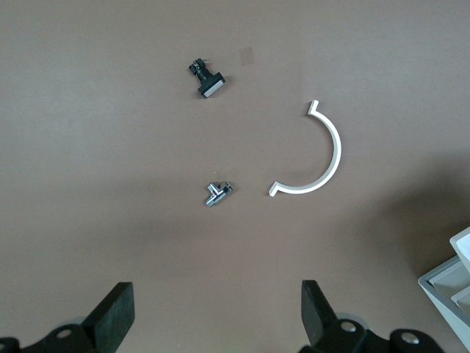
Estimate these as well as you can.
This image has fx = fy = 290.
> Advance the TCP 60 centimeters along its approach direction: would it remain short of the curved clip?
No
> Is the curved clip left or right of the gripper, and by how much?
Right by 16.8 centimeters
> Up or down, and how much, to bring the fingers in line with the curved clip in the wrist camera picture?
Up by 2.4 centimeters
